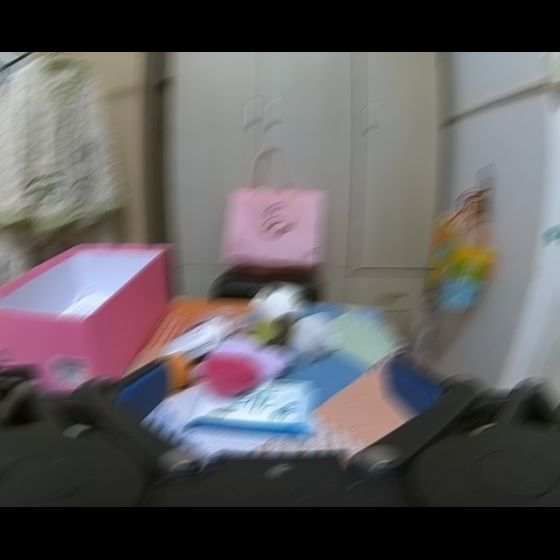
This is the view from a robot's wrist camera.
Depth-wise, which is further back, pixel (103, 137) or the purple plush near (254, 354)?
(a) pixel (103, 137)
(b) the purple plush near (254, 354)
a
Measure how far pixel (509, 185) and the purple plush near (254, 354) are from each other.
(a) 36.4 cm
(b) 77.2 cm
b
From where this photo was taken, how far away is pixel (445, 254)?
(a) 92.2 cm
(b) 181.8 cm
a
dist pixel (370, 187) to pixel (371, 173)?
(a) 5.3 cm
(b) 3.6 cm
a
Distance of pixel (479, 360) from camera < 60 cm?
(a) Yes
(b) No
b
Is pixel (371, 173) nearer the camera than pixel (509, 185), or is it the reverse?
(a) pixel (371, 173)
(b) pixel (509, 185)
b
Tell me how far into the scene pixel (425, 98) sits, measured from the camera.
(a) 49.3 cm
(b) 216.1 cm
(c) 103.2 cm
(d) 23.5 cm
c
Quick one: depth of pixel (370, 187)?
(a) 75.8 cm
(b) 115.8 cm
b
